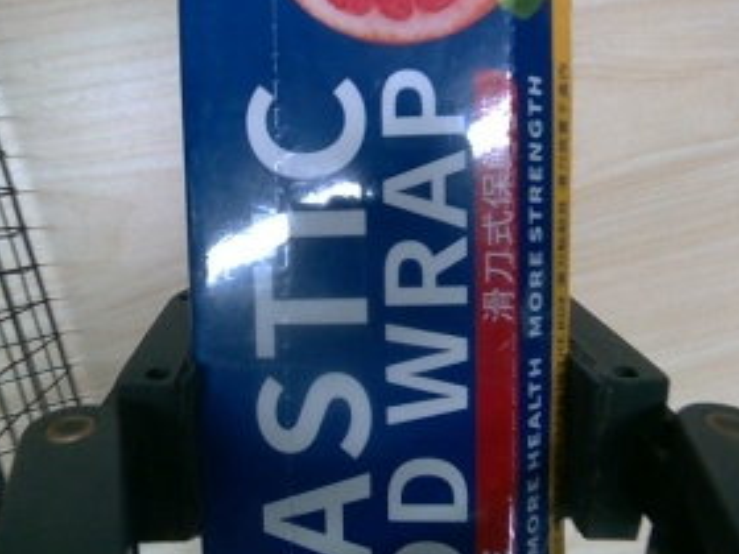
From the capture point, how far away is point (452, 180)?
0.213 ft

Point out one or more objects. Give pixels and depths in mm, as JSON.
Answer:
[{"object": "wrap box", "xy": [373, 288], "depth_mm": 65}]

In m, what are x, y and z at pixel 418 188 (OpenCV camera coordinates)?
(0.005, -0.010, 0.064)

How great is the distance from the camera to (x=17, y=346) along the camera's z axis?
195 mm

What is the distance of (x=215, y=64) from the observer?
0.201 feet

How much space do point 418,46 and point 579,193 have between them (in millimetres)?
191

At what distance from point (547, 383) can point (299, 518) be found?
3.3 cm

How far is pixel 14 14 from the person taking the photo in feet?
0.599

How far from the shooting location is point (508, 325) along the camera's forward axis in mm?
68

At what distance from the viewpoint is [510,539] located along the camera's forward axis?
7.0 cm

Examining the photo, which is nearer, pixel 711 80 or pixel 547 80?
pixel 547 80

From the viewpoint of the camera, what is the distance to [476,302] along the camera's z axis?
67 millimetres

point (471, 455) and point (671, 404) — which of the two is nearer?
point (471, 455)

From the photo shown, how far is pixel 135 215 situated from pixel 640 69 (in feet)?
0.664

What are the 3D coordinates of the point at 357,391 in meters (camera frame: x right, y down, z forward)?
(-0.002, 0.013, 0.065)

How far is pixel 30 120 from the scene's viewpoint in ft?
0.615

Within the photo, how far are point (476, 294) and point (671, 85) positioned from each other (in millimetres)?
220

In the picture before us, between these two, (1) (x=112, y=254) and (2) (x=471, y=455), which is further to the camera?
(1) (x=112, y=254)
